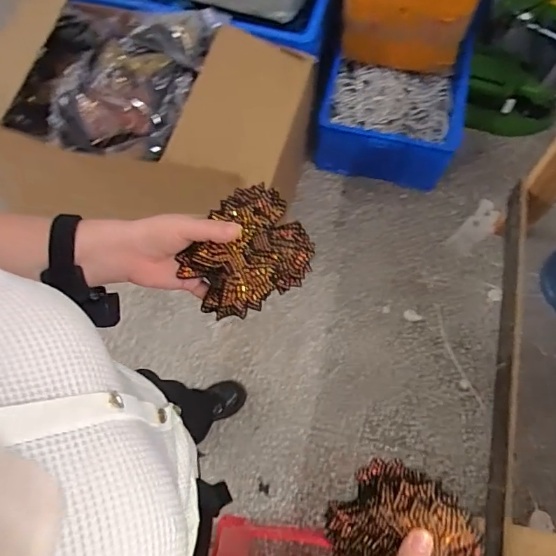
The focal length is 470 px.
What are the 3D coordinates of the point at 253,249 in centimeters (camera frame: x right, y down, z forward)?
(-2.2, -2.5, 42.6)

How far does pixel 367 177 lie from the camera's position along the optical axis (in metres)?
1.568

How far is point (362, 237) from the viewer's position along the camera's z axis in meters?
1.507

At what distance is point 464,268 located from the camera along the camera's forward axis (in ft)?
4.780

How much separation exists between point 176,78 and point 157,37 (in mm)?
102

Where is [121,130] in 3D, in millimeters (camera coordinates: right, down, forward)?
(-386, -363, 1169)

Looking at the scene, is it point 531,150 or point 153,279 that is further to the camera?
point 531,150

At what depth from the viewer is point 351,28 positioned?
4.614ft

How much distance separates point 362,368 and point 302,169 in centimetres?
68.3

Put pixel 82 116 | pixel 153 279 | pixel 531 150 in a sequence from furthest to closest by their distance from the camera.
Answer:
1. pixel 531 150
2. pixel 82 116
3. pixel 153 279

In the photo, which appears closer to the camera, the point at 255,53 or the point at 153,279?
the point at 153,279

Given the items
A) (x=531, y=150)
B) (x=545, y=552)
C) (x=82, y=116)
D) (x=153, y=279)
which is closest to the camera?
(x=153, y=279)

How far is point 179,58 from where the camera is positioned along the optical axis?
1.235m

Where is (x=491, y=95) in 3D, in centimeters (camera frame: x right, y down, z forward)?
(72.1, -61.5, 159.9)

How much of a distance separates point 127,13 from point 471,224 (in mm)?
1191

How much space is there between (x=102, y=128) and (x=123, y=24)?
338 mm

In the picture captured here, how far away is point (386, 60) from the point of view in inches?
58.19

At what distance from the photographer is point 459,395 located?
4.326 ft

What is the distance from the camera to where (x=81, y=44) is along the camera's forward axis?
1.310 metres

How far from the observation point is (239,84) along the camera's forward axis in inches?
55.15

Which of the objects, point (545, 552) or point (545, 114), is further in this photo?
point (545, 114)

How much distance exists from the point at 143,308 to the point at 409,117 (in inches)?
39.56

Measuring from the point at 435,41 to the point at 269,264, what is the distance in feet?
4.063
